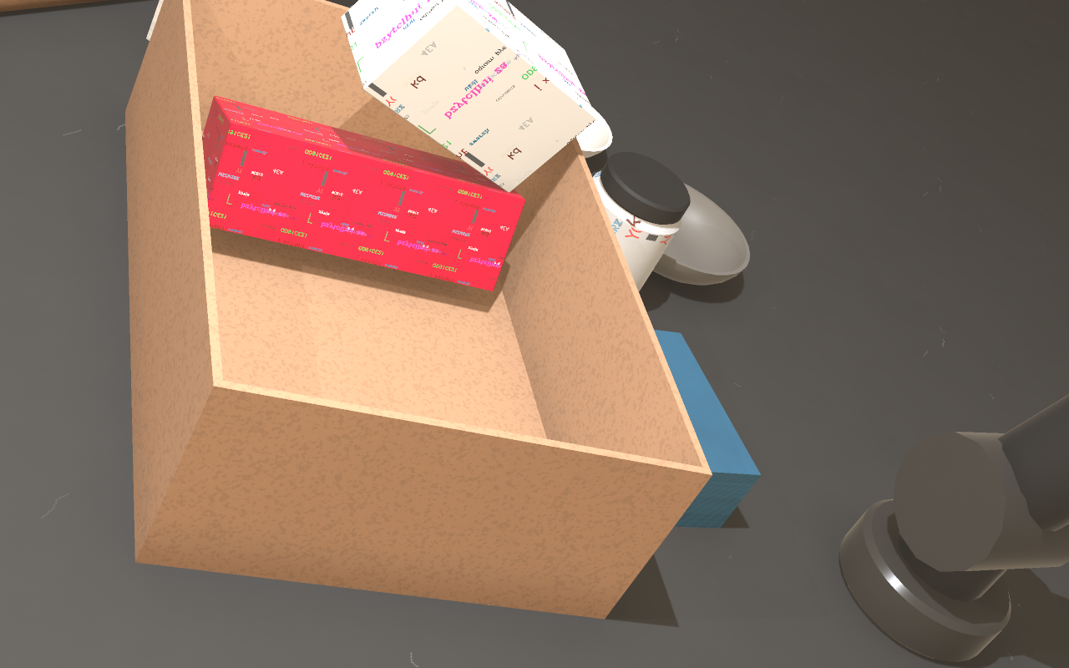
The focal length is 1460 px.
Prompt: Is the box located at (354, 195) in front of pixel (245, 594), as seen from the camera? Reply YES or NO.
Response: NO

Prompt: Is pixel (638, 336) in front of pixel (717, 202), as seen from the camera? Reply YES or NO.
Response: YES

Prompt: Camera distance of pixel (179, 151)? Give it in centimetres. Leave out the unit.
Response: 78.5

